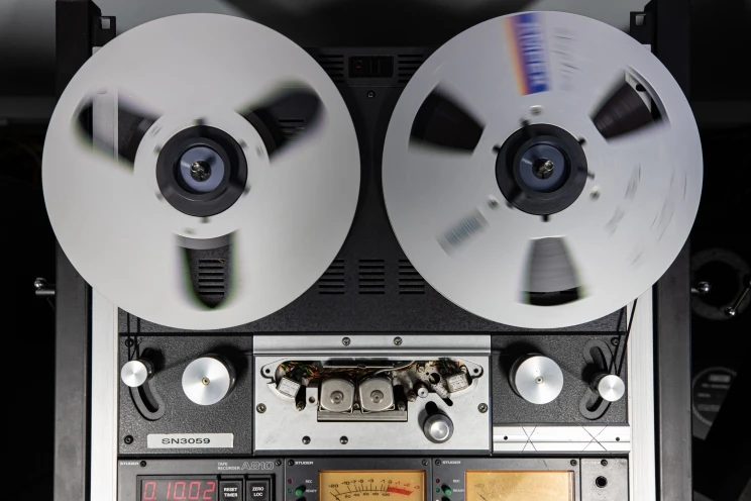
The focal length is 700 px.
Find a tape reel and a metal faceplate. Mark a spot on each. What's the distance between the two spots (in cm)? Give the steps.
Tape reel: at (543, 170), depth: about 56.8 cm
Metal faceplate: at (370, 432), depth: about 61.3 cm
Difference in the image plane: about 26.6 cm
Depth difference = 61.3 - 56.8 = 4.5 cm
Total distance = sqrt(difference in the image plane^2 + depth difference^2) = sqrt(26.6^2 + 4.5^2) = 27.0 cm
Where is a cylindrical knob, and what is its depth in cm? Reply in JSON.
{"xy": [536, 379], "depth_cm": 59.4}
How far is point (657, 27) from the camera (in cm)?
61.8
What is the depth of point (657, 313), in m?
0.614
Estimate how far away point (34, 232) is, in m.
0.788
